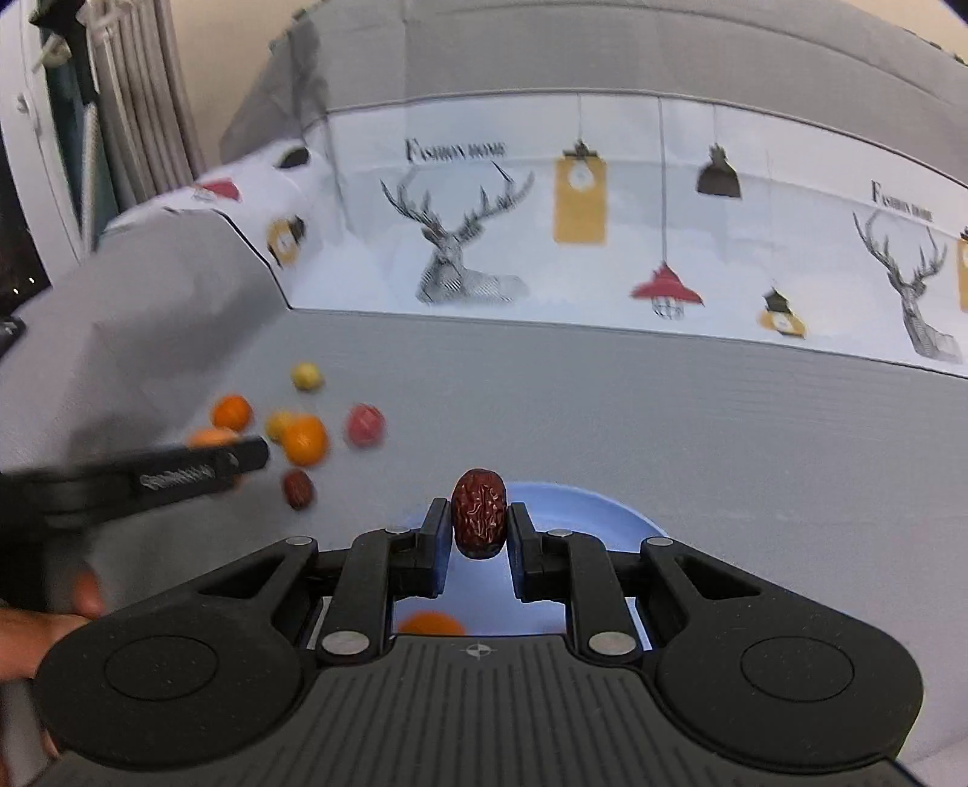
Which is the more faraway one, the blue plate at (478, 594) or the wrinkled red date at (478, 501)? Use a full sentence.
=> Out of the blue plate at (478, 594) and the wrinkled red date at (478, 501), the one further from the camera is the blue plate.
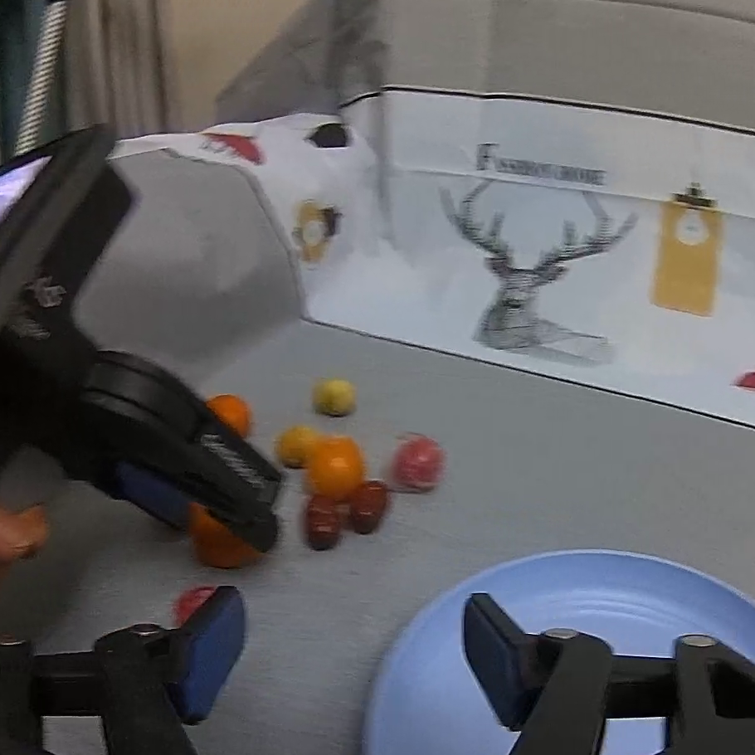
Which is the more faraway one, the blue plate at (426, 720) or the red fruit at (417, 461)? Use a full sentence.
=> Out of the blue plate at (426, 720) and the red fruit at (417, 461), the one further from the camera is the red fruit.
